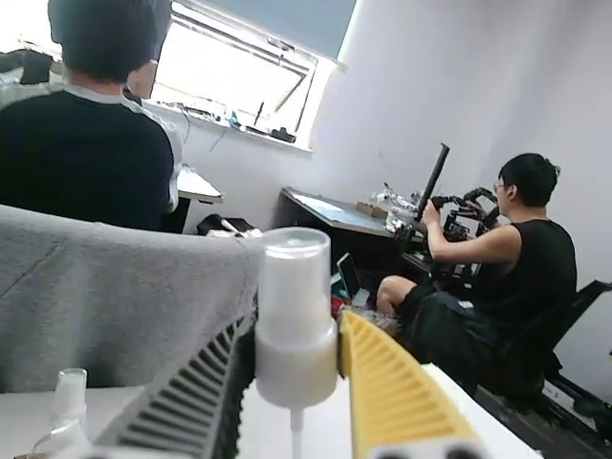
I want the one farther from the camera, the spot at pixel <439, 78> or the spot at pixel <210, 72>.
The spot at pixel <439, 78>

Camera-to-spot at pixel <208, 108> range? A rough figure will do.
2.3m

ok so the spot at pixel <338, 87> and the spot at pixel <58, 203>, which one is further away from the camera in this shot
The spot at pixel <338, 87>

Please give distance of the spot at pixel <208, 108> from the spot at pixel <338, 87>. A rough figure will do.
0.8m

